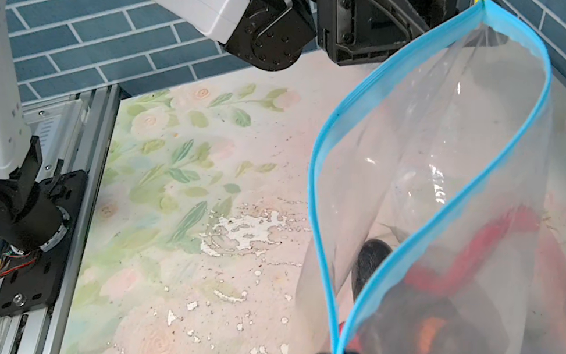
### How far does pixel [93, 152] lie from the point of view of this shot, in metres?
0.668 metres.

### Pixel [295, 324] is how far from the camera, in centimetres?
42.3 centimetres.

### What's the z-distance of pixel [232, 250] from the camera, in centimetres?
49.6 centimetres.

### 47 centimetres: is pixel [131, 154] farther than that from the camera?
Yes.

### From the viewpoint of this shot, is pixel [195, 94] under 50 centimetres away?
No.

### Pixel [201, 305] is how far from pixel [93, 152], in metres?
0.339 metres.

